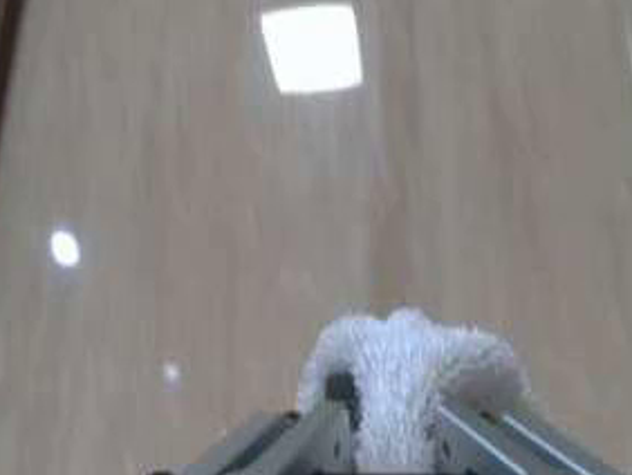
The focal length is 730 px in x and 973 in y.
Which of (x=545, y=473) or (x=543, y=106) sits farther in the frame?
(x=543, y=106)

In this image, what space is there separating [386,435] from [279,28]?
0.27m

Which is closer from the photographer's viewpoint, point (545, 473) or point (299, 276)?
point (545, 473)

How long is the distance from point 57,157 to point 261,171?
118mm

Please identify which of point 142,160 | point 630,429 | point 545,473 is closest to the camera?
point 545,473

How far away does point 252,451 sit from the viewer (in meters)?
0.15

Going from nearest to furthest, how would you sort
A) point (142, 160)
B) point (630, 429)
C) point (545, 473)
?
1. point (545, 473)
2. point (630, 429)
3. point (142, 160)

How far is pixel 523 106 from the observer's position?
374mm

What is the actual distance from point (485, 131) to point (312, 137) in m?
0.09

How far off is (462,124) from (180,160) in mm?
152

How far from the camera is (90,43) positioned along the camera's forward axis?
0.43 metres

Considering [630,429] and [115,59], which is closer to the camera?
[630,429]

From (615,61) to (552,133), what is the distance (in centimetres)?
4.3

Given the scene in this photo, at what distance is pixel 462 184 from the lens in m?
0.37

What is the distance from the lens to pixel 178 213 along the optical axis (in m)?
0.39

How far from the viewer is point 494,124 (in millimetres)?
375

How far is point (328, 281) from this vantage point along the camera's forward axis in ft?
1.20

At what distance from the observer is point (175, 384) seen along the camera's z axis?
0.36 metres

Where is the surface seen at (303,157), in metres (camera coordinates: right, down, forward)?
(-0.007, -0.032, 0.389)

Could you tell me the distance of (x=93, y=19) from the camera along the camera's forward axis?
1.446ft

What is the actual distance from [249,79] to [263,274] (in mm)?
90

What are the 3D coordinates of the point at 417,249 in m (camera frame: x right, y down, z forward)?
(0.050, 0.004, 0.362)

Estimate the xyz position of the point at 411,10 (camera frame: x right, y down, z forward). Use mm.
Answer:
(54, -97, 408)
